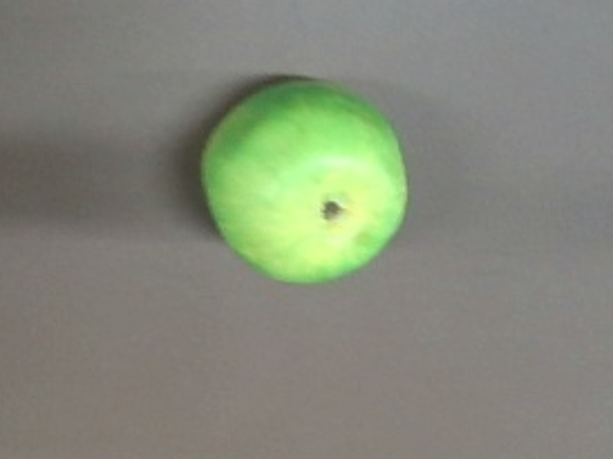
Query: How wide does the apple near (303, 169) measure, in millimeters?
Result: About 75mm
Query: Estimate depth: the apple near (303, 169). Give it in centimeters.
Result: About 31.4cm
